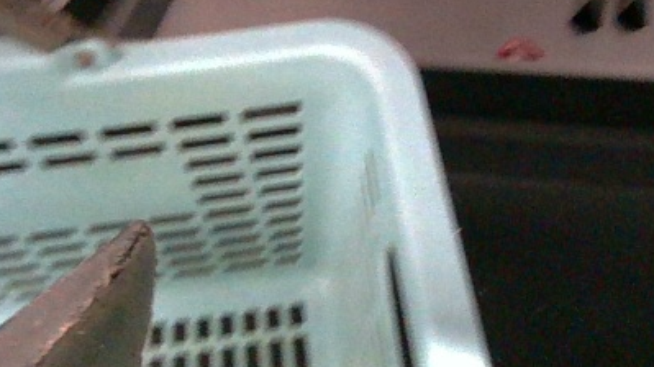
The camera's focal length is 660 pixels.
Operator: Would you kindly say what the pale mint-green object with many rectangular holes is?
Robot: A basket
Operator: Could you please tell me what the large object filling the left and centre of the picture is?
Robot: A plastic basket
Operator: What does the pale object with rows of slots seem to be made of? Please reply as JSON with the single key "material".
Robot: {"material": "plastic"}
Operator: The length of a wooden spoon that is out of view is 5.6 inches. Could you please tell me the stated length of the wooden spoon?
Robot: The wooden spoon is 5.6 inches long.
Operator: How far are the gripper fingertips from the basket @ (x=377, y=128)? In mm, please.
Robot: The fingertips are 154 mm from the basket @ (x=377, y=128).
